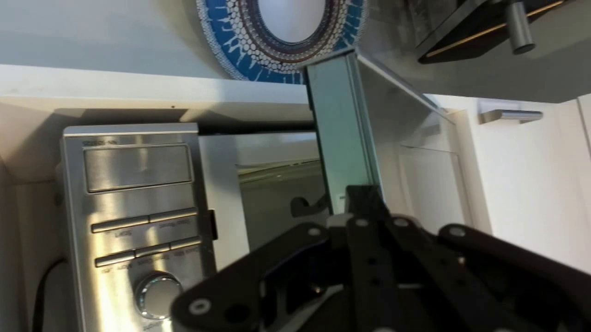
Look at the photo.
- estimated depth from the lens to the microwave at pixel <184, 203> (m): 0.245
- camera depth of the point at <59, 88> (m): 0.204
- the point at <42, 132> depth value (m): 0.258
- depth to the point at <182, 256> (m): 0.237
